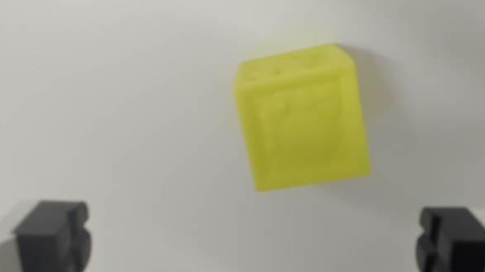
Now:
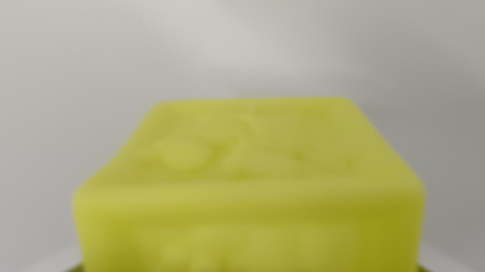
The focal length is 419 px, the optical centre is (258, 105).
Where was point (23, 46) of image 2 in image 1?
[133, 68]
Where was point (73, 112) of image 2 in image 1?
[171, 106]
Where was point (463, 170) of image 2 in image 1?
[449, 97]
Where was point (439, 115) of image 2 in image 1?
[423, 60]
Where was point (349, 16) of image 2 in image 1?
[345, 4]
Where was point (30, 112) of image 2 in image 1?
[143, 111]
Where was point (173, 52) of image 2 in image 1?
[230, 52]
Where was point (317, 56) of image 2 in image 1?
[328, 36]
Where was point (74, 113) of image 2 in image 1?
[171, 107]
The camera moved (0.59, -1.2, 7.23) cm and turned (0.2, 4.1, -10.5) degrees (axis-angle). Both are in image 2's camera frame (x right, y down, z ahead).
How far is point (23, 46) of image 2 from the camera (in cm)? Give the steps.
In image 1: (133, 68)
Lens distortion: small
Without the rotation = (133, 68) rotated by (-0.2, -4.1, 10.5) degrees = (109, 43)
Shift in x = 109 - 23 = 86 px
Pixels from centre = 109 - 258 = -149 px
Depth = (focal length * move right - pixels from centre * move ahead) / shift = (419 * 0.59 - (-149) * 7.23) / 86 = (247.21 - (-1077.27)) / 86 = 1324.48 / 86 = 15.4 cm
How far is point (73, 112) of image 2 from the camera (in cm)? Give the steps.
In image 1: (171, 106)
Lens distortion: small
Without the rotation = (171, 106) rotated by (-0.2, -4.1, 10.5) degrees = (141, 89)
Shift in x = 141 - 73 = 68 px
Pixels from centre = 141 - 258 = -117 px
Depth = (focal length * move right - pixels from centre * move ahead) / shift = (419 * 0.59 - (-117) * 7.23) / 68 = (247.21 - (-845.91)) / 68 = 1093.12 / 68 = 16.1 cm
